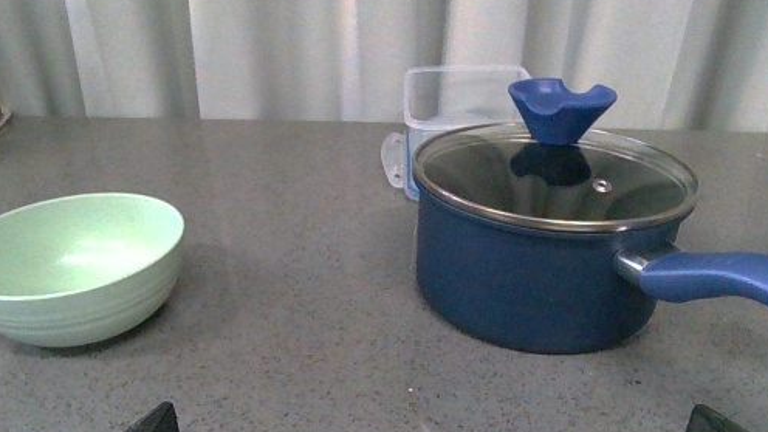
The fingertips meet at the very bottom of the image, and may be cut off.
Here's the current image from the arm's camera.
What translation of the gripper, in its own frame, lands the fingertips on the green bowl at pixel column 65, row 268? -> Left 22.1 centimetres, down 13.6 centimetres, forward 29.8 centimetres.
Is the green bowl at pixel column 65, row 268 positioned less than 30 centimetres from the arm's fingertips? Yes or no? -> No.
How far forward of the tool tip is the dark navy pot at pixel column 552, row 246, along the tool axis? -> About 21.6 centimetres.
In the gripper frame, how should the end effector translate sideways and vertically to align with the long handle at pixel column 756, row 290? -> Right 16.0 centimetres, down 6.7 centimetres.
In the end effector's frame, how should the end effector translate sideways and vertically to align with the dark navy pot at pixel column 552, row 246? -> Right 8.8 centimetres, down 7.8 centimetres.
